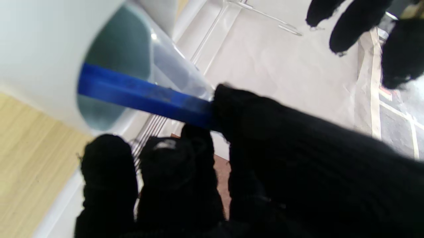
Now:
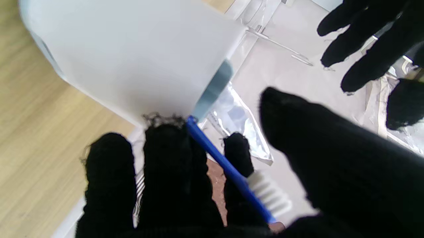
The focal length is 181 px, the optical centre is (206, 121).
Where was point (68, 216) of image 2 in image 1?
[47, 215]
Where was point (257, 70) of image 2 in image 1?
[242, 45]
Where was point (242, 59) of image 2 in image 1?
[224, 33]
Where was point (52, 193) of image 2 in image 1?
[11, 197]
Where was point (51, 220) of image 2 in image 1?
[24, 223]
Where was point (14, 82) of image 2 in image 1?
out of view
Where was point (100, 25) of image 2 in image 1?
out of view
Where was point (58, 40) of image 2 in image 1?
out of view
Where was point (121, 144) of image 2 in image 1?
on the gripper
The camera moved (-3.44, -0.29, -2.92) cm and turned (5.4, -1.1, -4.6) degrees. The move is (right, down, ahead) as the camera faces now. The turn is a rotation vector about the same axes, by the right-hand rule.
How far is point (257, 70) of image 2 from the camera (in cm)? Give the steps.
Same point in image 1: (242, 45)
Lens distortion: small
Without the rotation = (242, 45) rotated by (-5.4, 1.1, 4.6) degrees = (250, 67)
Shift in x = 250 - 257 = -7 px, too small to triangulate
Estimated depth: about 62.7 cm
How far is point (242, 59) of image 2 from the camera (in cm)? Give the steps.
Same point in image 1: (224, 33)
Lens distortion: small
Without the rotation = (224, 33) rotated by (-5.4, 1.1, 4.6) degrees = (233, 55)
Shift in x = 233 - 242 = -9 px, too small to triangulate
Estimated depth: about 63.5 cm
